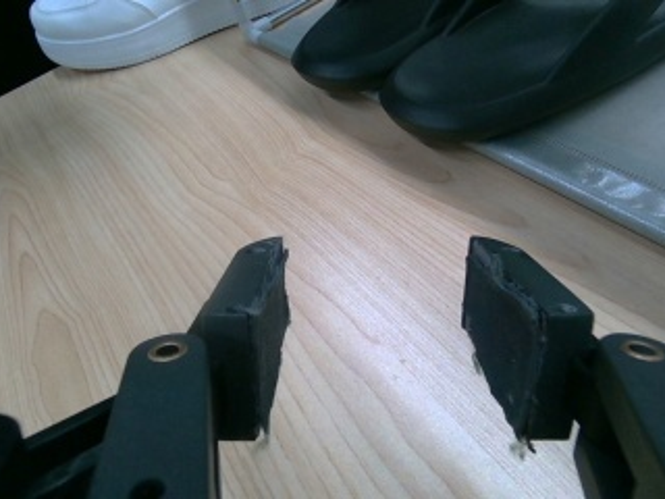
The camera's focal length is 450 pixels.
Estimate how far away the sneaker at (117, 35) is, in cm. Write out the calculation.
Real span: about 16.0 cm
Edge pixels: (36, 35), (208, 35)
Span in the image = 208 - 36 = 172 px
Distance from the camera = focal length * real span / span in the image = 450 * 16.0 / 172 = 41.9 cm
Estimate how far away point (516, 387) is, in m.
0.079
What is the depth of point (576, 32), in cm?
24.6
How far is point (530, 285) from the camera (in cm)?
7.9
